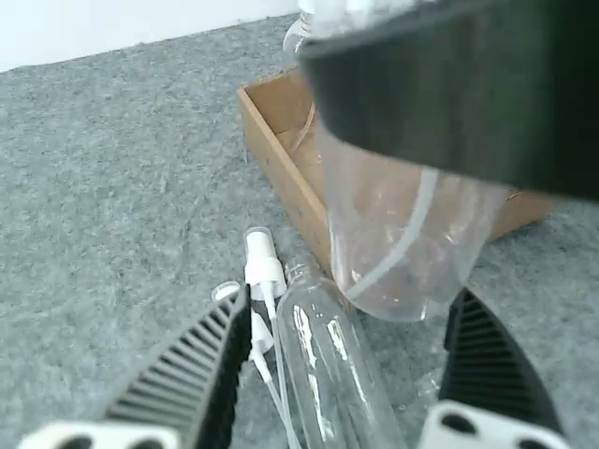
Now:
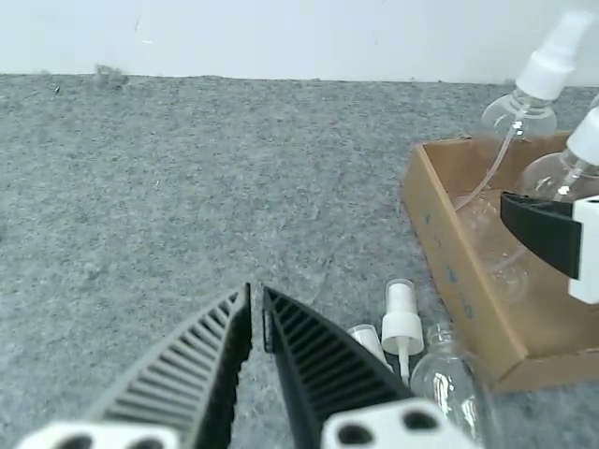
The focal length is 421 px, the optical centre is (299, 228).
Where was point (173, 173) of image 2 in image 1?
[1, 185]
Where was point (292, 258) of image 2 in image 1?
[148, 238]
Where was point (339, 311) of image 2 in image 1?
[205, 276]
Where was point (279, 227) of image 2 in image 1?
[129, 211]
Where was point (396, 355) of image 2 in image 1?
[262, 301]
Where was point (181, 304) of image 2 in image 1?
[38, 322]
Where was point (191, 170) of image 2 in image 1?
[20, 177]
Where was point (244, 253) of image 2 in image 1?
[97, 248]
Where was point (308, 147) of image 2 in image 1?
[144, 119]
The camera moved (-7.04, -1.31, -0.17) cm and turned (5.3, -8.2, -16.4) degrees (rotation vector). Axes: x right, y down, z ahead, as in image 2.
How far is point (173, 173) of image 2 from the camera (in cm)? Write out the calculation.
In image 1: (1, 185)
Lens distortion: small
Without the rotation = (1, 185) rotated by (-5.3, 8.2, 16.4) degrees = (102, 159)
Parallax in x = 102 - 173 = -71 px
Pixels from centre = 102 - 299 = -197 px
Depth = (focal length * move right - pixels from centre * move ahead) / parallax = (421 * (-7.04) - (-197) * (-0.17)) / (-71) = (-2963.84 - 33.49) / (-71) = -2997.33 / (-71) = 42.2 cm
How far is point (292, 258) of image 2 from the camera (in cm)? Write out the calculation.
In image 1: (148, 238)
Lens distortion: small
Without the rotation = (148, 238) rotated by (-5.3, 8.2, 16.4) degrees = (210, 242)
Parallax in x = 210 - 292 = -82 px
Pixels from centre = 210 - 299 = -89 px
Depth = (focal length * move right - pixels from centre * move ahead) / parallax = (421 * (-7.04) - (-89) * (-0.17)) / (-82) = (-2963.84 - 15.13) / (-82) = -2978.97 / (-82) = 36.3 cm
